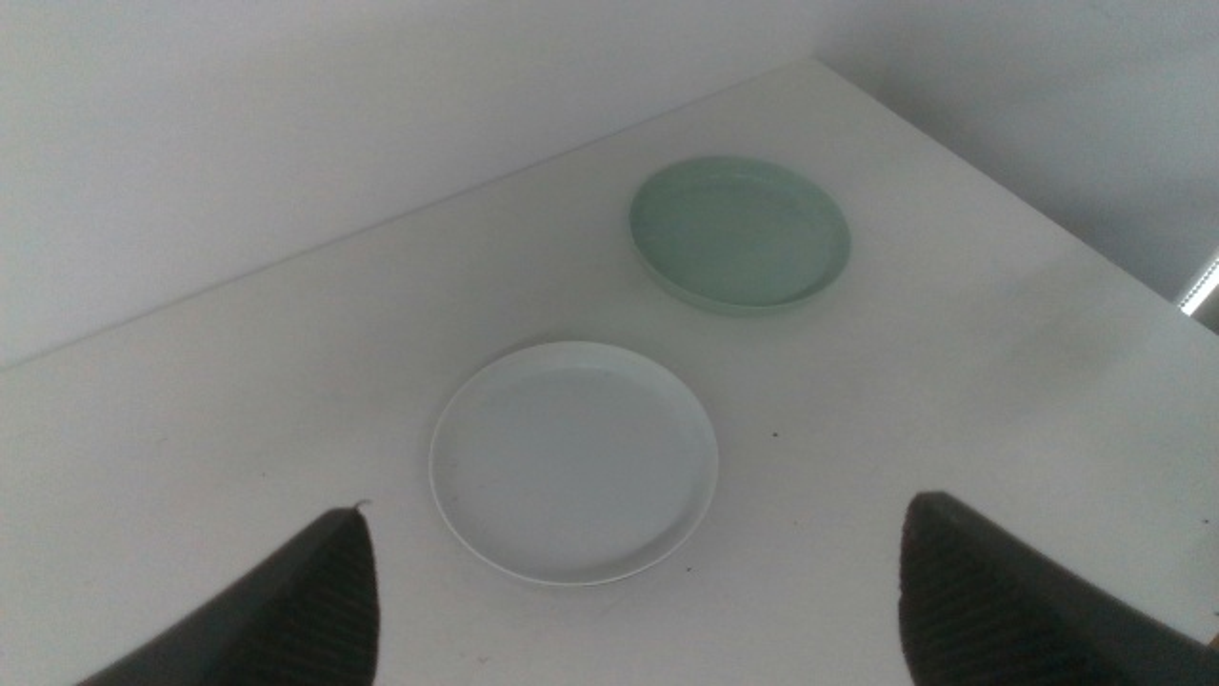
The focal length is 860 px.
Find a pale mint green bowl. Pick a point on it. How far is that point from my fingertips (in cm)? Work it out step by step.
Where the fingertips would meet: pixel (646, 554), depth ≈ 11.9 cm
Pale mint green bowl: pixel (738, 229), depth ≈ 71.8 cm
Forward = object depth − fingertip depth = 71.8 − 11.9 = 59.9 cm
Right of the fingertips ≈ 9.6 cm
Down from the fingertips ≈ -12.7 cm
Straight-line distance = √(forward² + right² + down²) = √(59.9² + 9.6² + (-12.7)²) = 62.0 cm
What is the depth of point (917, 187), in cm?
76.8
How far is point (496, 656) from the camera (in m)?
0.49
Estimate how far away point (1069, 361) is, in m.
0.65
